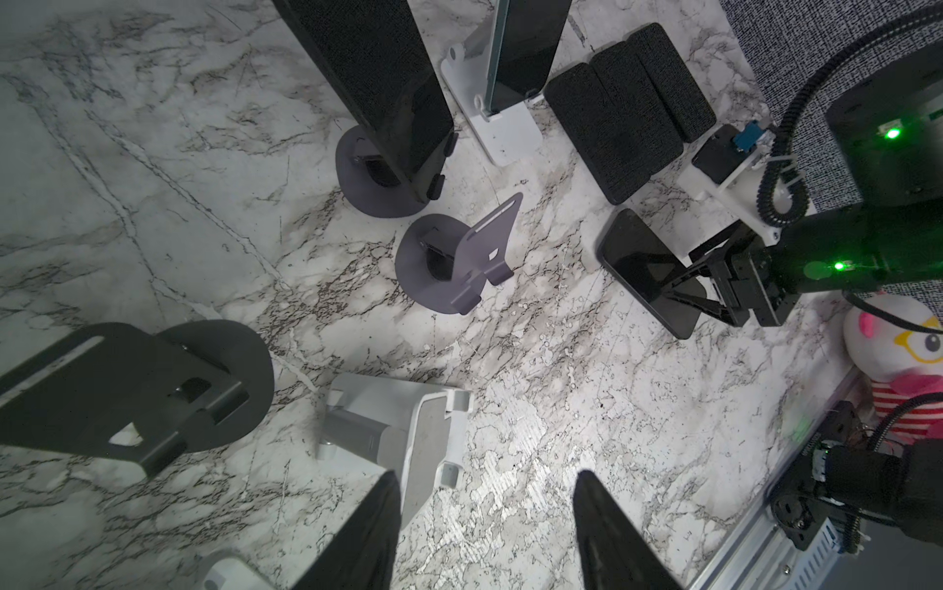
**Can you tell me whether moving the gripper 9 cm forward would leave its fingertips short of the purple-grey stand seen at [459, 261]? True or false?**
true

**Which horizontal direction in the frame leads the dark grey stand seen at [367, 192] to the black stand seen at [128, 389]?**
left

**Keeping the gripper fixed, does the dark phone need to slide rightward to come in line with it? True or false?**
true

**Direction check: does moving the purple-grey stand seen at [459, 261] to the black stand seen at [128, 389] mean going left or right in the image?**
left

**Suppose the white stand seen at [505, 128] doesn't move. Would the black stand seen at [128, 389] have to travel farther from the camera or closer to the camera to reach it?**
farther

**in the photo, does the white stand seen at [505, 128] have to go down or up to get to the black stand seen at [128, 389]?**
down

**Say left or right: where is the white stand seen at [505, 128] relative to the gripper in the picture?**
right

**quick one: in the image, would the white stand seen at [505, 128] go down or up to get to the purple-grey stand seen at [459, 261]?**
down

